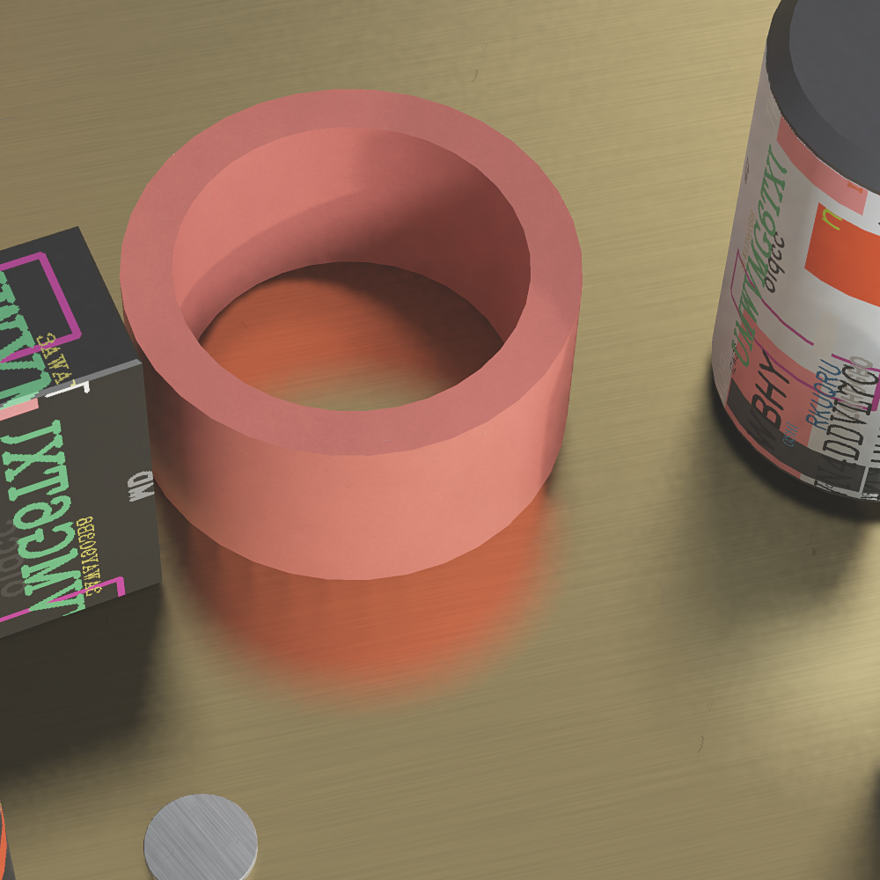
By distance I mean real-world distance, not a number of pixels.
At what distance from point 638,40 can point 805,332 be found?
0.142m

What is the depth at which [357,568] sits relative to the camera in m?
0.626

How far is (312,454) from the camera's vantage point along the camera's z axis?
1.939 ft

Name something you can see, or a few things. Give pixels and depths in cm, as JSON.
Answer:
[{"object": "coin", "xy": [201, 840], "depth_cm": 59.2}]

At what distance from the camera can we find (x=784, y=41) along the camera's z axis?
575 mm

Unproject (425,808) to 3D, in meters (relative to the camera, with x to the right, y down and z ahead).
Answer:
(-0.003, 0.076, 0.600)

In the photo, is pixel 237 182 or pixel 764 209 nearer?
pixel 764 209

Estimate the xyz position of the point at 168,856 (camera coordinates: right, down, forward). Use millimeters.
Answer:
(-55, 84, 590)

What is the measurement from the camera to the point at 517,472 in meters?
0.624

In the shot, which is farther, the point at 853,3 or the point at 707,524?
the point at 707,524

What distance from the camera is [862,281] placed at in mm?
581

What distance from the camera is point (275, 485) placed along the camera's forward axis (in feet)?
1.981

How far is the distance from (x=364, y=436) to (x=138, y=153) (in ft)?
0.442

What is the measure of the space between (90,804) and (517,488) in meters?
0.114

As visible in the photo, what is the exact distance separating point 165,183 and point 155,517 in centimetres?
7.5

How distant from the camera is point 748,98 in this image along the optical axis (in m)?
0.711

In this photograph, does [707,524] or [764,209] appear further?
[707,524]

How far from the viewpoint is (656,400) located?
2.163 ft
